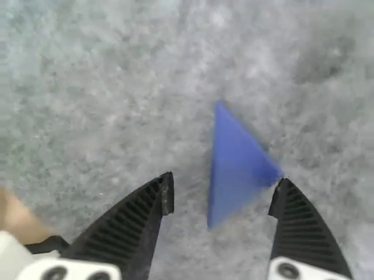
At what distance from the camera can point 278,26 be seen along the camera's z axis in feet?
0.353

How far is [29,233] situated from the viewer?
0.463ft

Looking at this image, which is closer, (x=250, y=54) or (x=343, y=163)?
(x=250, y=54)

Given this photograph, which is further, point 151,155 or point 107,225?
point 151,155

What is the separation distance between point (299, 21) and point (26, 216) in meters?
0.160

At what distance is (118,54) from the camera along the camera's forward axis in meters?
0.106

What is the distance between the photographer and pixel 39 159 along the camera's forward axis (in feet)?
0.397

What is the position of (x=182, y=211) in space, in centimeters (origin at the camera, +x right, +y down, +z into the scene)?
(-0.5, 3.8, 14.0)

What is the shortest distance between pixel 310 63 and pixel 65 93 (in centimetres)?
10.5

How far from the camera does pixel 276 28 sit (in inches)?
4.25

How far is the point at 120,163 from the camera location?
0.411 ft

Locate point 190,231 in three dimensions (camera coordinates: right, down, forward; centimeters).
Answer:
(-0.1, 5.0, 14.5)

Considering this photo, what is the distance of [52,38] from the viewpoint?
102 millimetres

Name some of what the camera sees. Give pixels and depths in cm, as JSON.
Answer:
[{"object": "small blue triangle", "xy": [236, 166], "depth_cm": 12.4}]

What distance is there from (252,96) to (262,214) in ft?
0.218

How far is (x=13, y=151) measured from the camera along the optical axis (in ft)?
0.389

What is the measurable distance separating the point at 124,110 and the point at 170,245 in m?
0.081

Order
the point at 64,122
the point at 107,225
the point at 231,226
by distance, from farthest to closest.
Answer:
1. the point at 231,226
2. the point at 64,122
3. the point at 107,225
